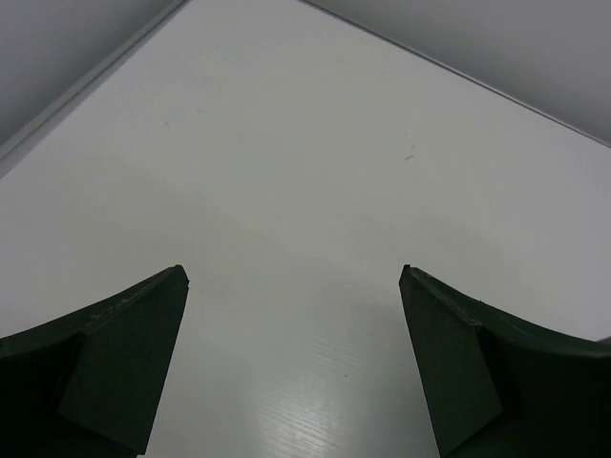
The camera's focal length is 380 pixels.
Can you tell how far the spot at (392, 224) is from the camera? No need to be exact. Write numbers in words.
Forty centimetres.

When you look at this picture and think about how far things are from the camera, which would you say is nearer, the spot at (324, 72) or the spot at (397, 39)?
The spot at (324, 72).

i need the depth for the spot at (465, 38)
No need to be exact. Write numbers in words.
Fifty-nine centimetres.

What distance is the spot at (155, 55) from the camera at? No need to be exact. Write numbers in words.
Forty-three centimetres.

When you look at this photo, can you tell me which of the two, the spot at (337, 424) or the spot at (534, 93), is positioned farther away from the camera that took it?
The spot at (534, 93).

Calculate the distance from the spot at (392, 224) to the spot at (397, 39). No need to be exact. Write numbers in words.
Thirty-nine centimetres.

